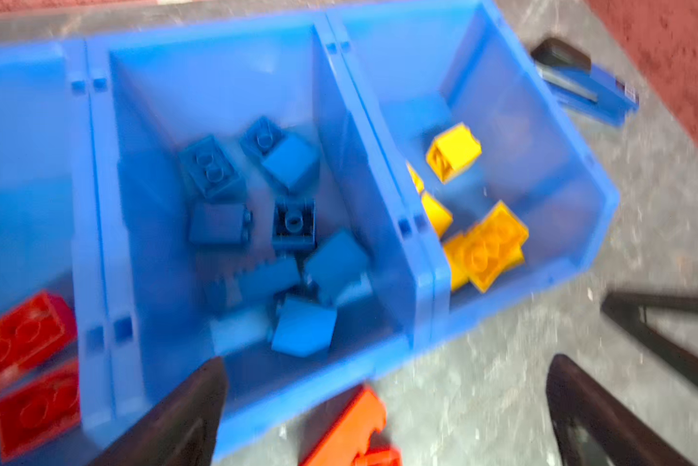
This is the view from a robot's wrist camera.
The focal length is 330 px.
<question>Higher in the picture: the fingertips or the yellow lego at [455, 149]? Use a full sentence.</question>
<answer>In the picture, the yellow lego at [455, 149] appears higher than the fingertips.</answer>
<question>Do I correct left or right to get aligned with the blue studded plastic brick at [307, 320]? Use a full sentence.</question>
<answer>To line up with the blue studded plastic brick at [307, 320], the gripper must shift left.</answer>
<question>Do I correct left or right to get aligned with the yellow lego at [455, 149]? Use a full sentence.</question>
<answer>To line up with the yellow lego at [455, 149], the gripper must shift right.</answer>
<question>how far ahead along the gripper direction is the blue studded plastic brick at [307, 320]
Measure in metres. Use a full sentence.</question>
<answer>Counting only the direction the gripper points, the blue studded plastic brick at [307, 320] is ahead of the jaw tips by 0.10 m.</answer>
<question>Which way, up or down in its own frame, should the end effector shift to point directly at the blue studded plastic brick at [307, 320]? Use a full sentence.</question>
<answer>To aim directly at the blue studded plastic brick at [307, 320], the end effector must shift, in its own frame, down.</answer>
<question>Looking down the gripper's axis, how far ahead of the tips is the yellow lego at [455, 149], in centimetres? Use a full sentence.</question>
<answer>Moving straight along its axis, the tool tip reaches the level of the yellow lego at [455, 149] after 23 cm.</answer>
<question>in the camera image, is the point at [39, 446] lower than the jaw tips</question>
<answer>Yes.</answer>
